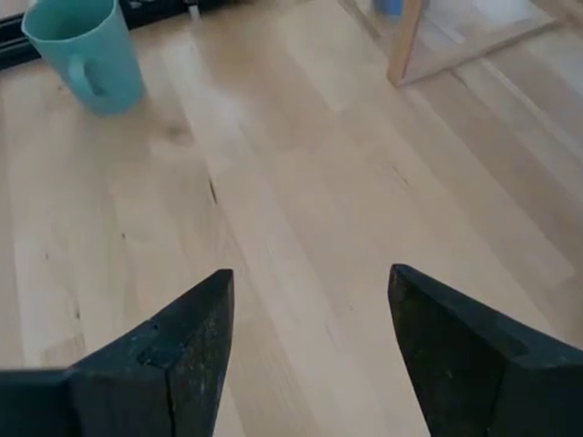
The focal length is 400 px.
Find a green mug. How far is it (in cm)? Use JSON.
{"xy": [61, 22], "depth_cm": 39.5}
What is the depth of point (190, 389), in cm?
6.5
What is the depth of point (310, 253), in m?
0.330
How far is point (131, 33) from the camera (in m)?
0.500
